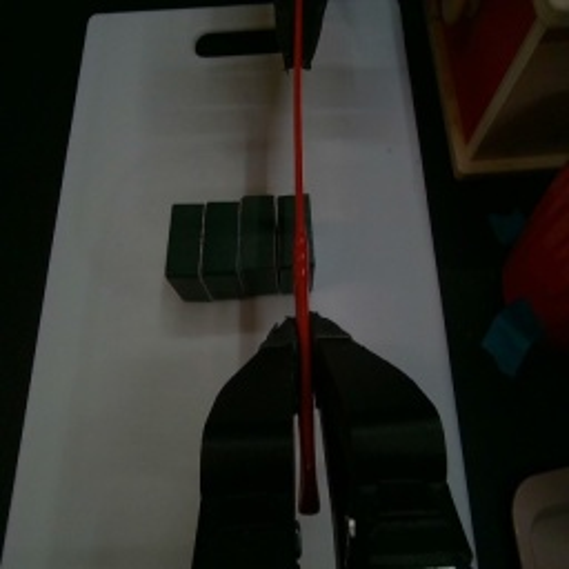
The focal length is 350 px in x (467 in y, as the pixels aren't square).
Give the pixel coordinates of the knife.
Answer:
(296, 178)

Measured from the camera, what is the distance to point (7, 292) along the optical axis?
0.236 metres

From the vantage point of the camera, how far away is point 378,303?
0.761 ft

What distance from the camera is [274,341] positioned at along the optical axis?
0.111 meters

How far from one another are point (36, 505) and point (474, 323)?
0.928ft

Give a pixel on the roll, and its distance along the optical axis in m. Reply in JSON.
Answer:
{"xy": [223, 245], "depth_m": 0.201}

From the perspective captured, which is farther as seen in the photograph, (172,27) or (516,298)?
(172,27)

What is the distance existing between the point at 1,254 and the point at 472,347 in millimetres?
326

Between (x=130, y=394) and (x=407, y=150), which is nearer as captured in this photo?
(x=130, y=394)

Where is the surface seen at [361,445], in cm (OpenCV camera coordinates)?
(1.5, 2.5, 7.1)

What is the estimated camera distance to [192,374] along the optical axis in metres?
0.221

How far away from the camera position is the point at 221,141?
26.5cm

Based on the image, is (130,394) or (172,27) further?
(172,27)

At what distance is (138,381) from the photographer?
8.67 inches

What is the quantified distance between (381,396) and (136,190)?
0.763 ft

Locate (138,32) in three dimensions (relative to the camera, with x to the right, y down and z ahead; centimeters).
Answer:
(-12.7, -16.2, 29.5)

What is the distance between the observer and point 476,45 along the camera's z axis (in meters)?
0.220

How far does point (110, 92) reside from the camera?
0.279 m

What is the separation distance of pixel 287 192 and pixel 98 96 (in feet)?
0.547
